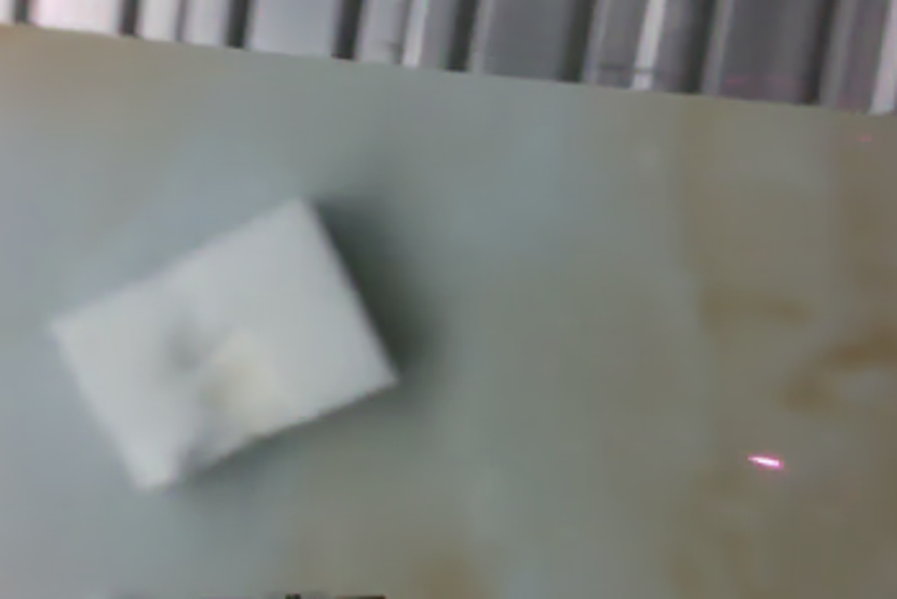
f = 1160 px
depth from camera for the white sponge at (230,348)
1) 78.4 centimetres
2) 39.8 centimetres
2

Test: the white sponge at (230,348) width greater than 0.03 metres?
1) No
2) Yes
2

